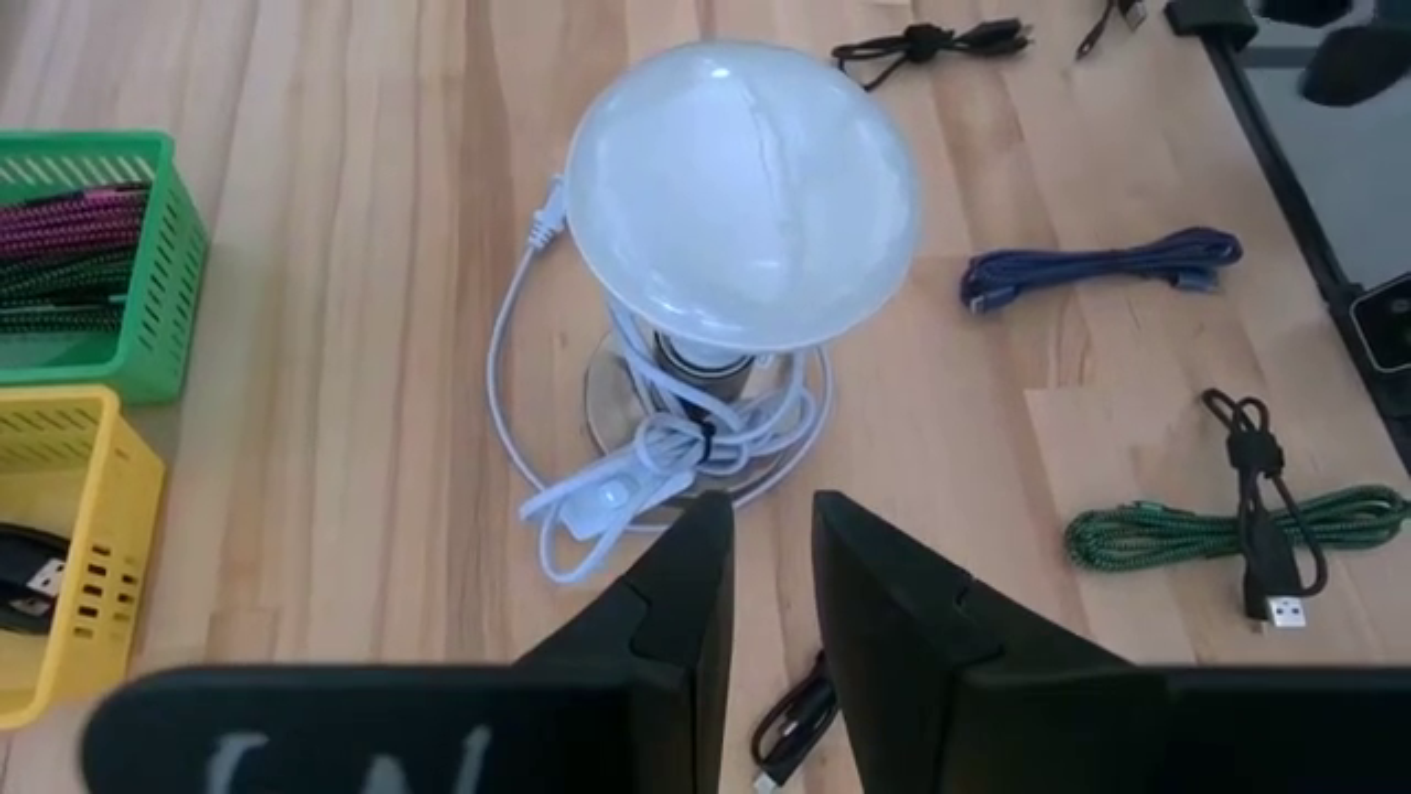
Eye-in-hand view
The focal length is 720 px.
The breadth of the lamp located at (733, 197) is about 16.8 centimetres.
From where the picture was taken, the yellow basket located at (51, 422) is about 26.5 centimetres away.
